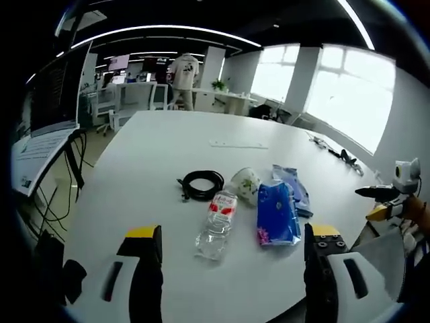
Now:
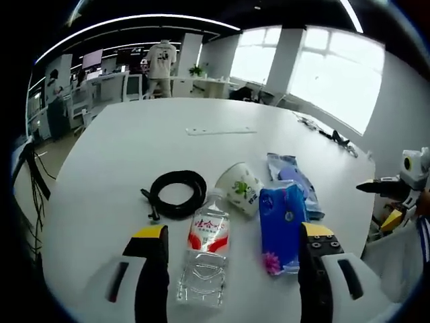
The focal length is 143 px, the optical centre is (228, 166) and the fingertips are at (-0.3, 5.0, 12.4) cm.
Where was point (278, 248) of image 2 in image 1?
[269, 227]
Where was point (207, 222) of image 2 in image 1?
[223, 198]
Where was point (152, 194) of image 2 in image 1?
[184, 183]
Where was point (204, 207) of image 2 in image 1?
[222, 191]
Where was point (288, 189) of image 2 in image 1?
[279, 186]
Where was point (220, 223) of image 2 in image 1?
[231, 200]
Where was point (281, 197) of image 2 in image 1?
[274, 192]
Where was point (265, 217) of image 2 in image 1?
[261, 203]
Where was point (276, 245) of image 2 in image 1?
[268, 224]
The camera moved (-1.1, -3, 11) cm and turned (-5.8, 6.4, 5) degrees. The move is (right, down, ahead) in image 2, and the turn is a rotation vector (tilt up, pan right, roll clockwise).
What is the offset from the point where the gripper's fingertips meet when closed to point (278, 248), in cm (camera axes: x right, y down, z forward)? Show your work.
In image 1: (269, 227)
Lens distortion: too large to triangulate
Depth ≈ 17.0 cm
Right of the camera ≈ 7.1 cm
Down from the camera ≈ 11.7 cm
Offset = (right, down, depth) - fingertips = (7.1, 11.7, 17.0) - (-0.3, 5.0, 12.4) = (7.4, 6.7, 4.6) cm
Would closing now pinch that exact spot? no
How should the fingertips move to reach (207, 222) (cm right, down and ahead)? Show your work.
In image 1: (223, 198)
Lens distortion: small
Corrected for the turn = (223, 198) rotated by (5.8, -6.4, -5) degrees = (209, 184)
Parallax in y = 184 - 222 = -38 px
Pixels from centre = 184 - 166 = 18 px
Depth = (focal length · move down - pixels from centre · move ahead) / parallax = (143 · (-3) - 18 · 11) / (-38) = (-429 - 198) / (-38) = -627 / (-38) = 16.5 cm
Right of the camera ≈ -2.6 cm
Down from the camera ≈ 6.9 cm
Offset = (right, down, depth) - fingertips = (-2.6, 6.9, 16.5) - (-0.3, 5.0, 12.4) = (-2.3, 1.9, 4.1) cm
Would closing now pinch that exact spot? no
